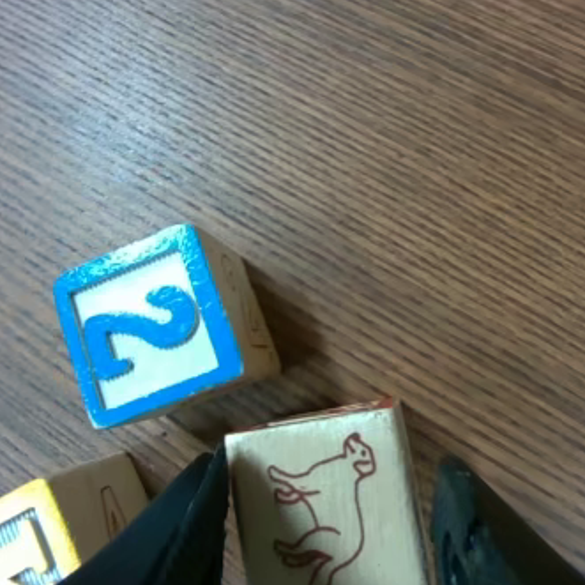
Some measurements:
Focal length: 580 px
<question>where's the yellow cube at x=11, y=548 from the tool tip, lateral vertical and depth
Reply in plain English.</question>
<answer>The yellow cube at x=11, y=548 is 0.054 m left, 0.012 m down and 0.004 m back.</answer>
